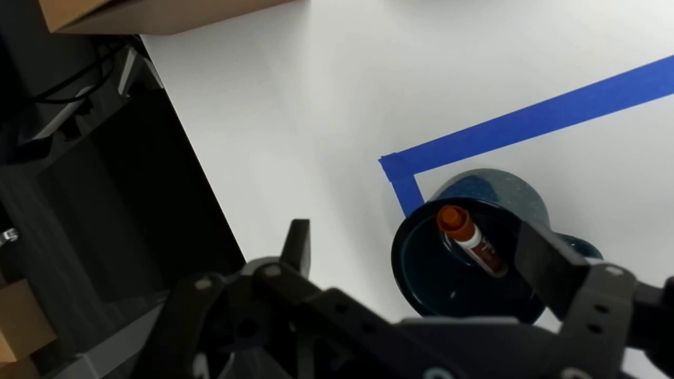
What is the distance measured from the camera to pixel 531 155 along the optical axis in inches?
11.56

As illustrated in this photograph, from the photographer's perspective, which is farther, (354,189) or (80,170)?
(80,170)

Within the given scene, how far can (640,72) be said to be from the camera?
247 millimetres

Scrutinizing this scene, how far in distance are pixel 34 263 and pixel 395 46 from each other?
3.34 metres

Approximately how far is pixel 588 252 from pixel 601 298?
0.718 ft

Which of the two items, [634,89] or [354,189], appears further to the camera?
[354,189]

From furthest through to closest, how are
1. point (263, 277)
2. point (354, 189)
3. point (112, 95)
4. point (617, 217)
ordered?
1. point (112, 95)
2. point (354, 189)
3. point (617, 217)
4. point (263, 277)

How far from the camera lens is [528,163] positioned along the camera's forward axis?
11.67 inches

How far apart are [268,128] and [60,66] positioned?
523 mm

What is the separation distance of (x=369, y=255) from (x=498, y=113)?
0.18 metres

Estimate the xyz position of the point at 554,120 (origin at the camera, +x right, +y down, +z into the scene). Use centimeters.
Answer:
(15.5, -5.1, 27.9)

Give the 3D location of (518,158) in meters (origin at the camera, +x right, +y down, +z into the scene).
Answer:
(0.138, -0.026, 0.298)

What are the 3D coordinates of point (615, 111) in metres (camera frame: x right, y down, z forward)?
(0.185, -0.054, 0.260)

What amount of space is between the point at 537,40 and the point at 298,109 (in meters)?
0.21

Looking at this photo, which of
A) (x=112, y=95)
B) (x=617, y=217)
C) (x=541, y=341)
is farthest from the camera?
(x=112, y=95)

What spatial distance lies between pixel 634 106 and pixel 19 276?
3.85m

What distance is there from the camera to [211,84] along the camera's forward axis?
0.43m

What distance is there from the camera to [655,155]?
257mm

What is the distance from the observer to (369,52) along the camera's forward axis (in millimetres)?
331

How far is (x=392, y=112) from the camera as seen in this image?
0.34 meters

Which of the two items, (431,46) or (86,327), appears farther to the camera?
(86,327)

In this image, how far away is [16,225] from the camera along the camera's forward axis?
2.70 metres

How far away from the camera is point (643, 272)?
0.28 meters
